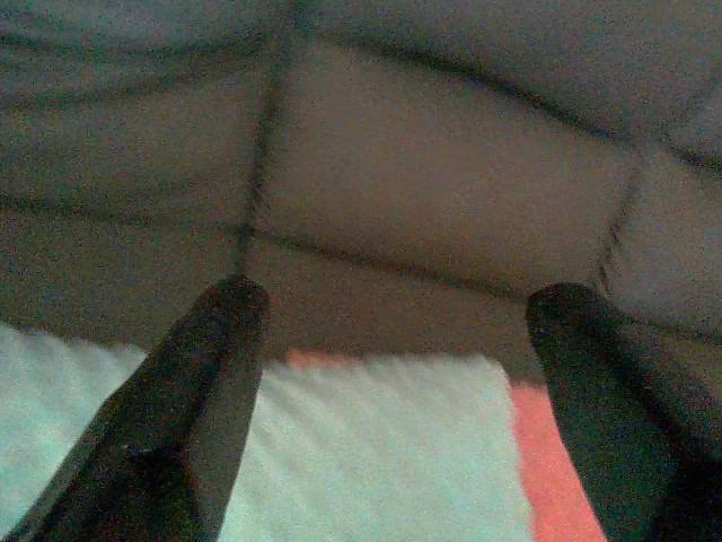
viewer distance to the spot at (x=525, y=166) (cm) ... 57.4
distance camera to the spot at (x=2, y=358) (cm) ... 24.0
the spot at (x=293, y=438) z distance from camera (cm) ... 23.6
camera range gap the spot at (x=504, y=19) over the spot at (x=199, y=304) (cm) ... 40.5
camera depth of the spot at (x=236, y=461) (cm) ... 7.8
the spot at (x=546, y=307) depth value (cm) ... 9.3
